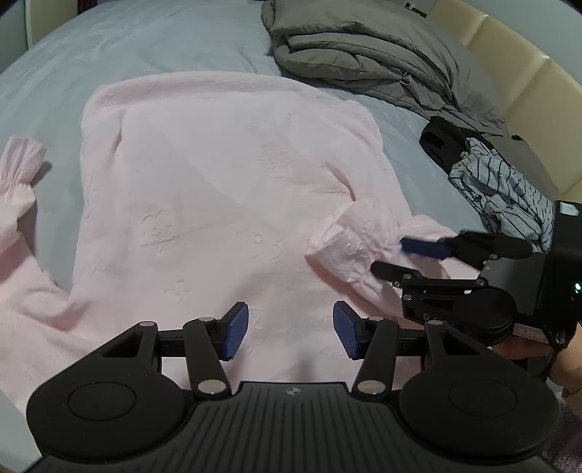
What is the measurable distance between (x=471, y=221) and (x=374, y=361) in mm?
520

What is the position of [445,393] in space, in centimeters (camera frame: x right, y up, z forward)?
(3.7, -3.7, 5.2)

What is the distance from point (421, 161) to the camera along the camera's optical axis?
50.6 cm

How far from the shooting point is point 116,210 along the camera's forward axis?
231mm

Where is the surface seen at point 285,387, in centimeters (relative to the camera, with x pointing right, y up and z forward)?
(-0.2, -3.6, 6.1)

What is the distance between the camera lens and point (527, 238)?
0.396 metres

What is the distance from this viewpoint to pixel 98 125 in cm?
28.0

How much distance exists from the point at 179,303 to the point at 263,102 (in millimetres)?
339

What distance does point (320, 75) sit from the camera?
1.698ft

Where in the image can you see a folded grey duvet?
(367,61)

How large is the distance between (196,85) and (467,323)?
18.58 inches

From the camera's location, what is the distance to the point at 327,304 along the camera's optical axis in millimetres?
263

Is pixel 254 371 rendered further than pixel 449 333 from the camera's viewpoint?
Yes

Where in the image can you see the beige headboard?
(527, 83)

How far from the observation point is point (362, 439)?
0.043 m

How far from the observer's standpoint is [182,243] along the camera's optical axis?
23.9cm

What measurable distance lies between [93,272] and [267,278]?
0.170 meters

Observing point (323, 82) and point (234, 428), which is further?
point (323, 82)

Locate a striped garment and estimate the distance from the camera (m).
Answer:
[506,193], 0.430 m

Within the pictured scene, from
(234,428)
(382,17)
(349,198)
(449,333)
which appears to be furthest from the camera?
(382,17)
